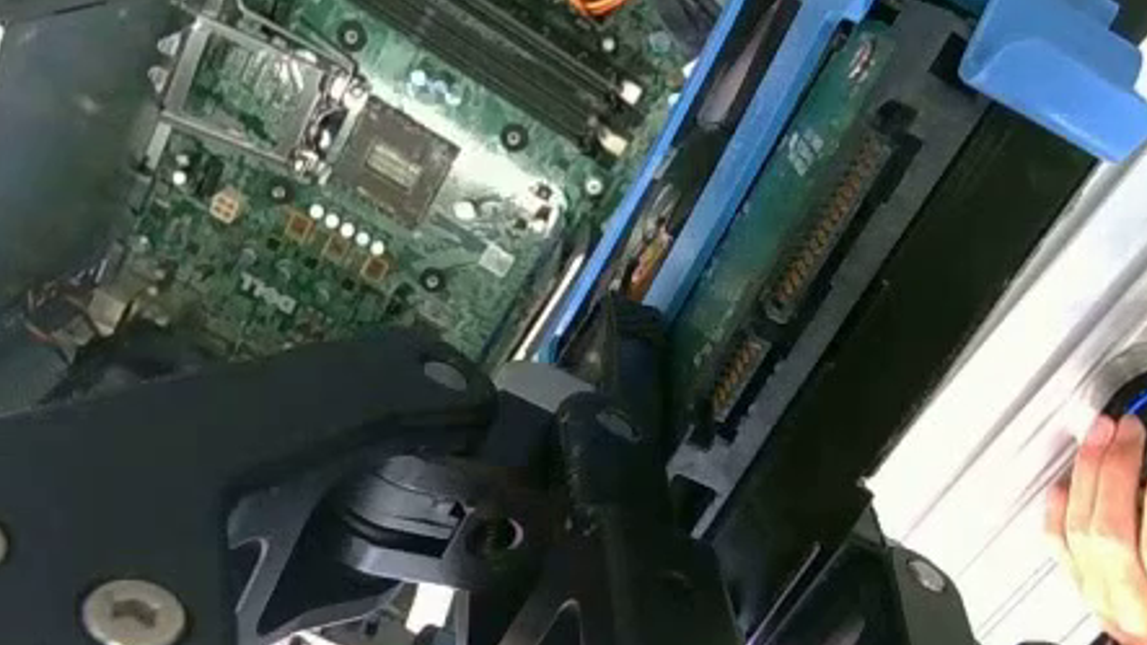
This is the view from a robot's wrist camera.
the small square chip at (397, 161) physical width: 40 millimeters.
